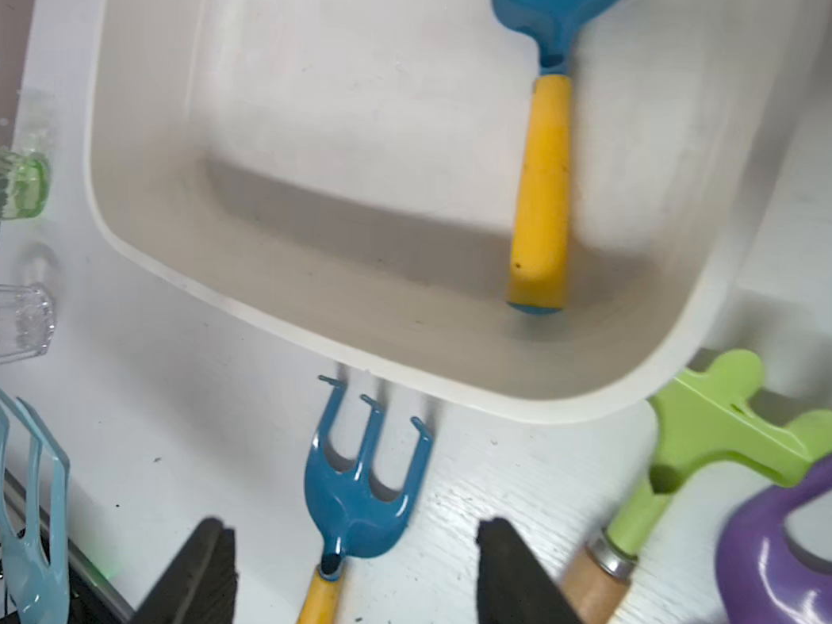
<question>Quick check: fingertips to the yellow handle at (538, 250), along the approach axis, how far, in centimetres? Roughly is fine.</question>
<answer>About 15 cm.</answer>
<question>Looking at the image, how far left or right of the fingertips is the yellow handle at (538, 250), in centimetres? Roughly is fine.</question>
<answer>Right: 8 cm.</answer>
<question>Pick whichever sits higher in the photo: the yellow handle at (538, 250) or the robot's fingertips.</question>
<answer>The yellow handle at (538, 250).</answer>
